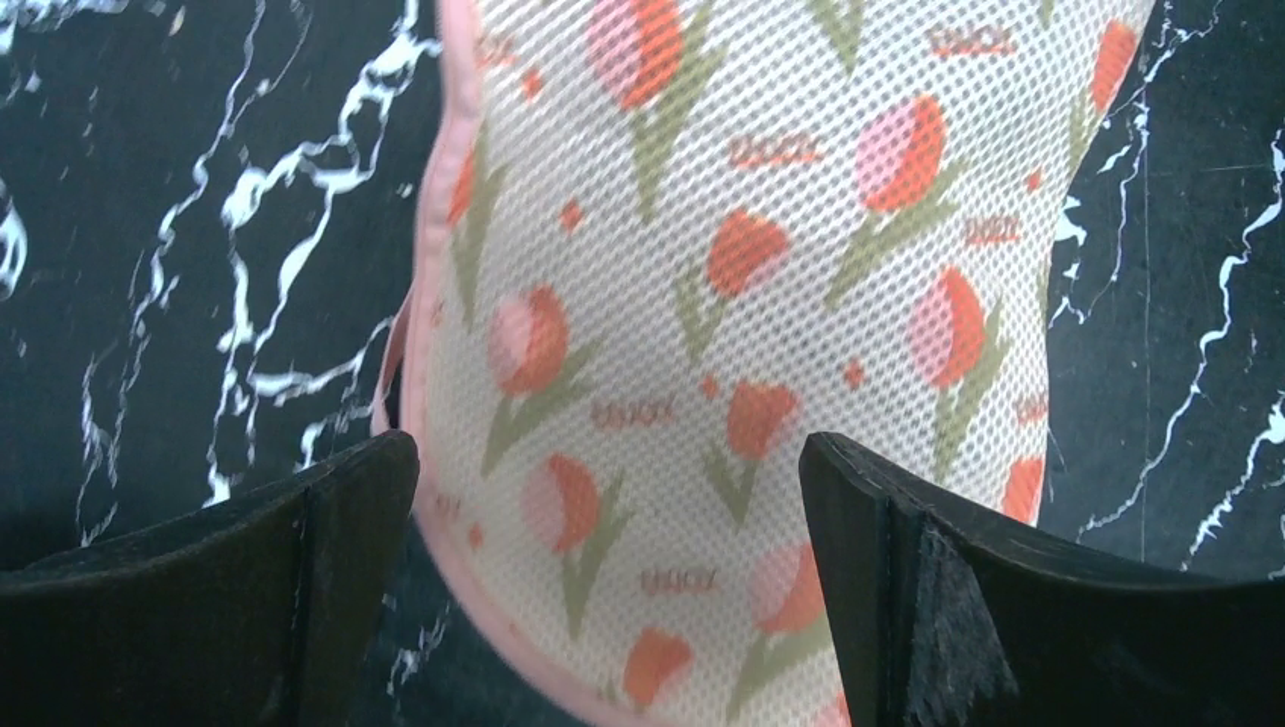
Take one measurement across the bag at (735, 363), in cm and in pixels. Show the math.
Real size ≈ 20.2 cm
Edge pixels: (385, 363), (1044, 363)
Size in pixels = 1044 − 385 = 659 px
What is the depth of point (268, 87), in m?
0.221
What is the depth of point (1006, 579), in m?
0.070
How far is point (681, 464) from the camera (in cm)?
17.6
